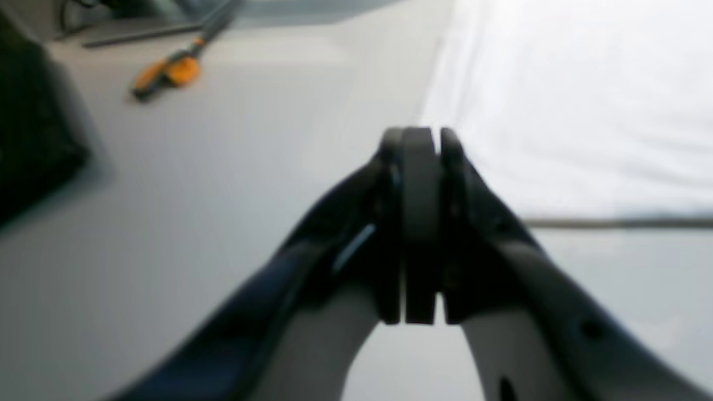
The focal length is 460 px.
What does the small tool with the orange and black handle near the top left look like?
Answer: A pair of scissors or pliers
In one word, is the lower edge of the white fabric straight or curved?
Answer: Straight
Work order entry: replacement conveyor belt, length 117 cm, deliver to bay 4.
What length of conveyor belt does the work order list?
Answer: The work order lists a length of 117 cm.
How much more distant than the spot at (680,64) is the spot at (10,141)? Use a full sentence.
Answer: The offset in depth of the spot at (10,141) relative to the spot at (680,64) is 23.2 centimetres.
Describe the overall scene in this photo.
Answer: A dark gripper reaches in from the bottom over a pale grey surface, with a folded white cloth at the upper right. A tool with an orange and black handle lies near the top left, and a dark object sits at the left edge. The picture is rather blurry.
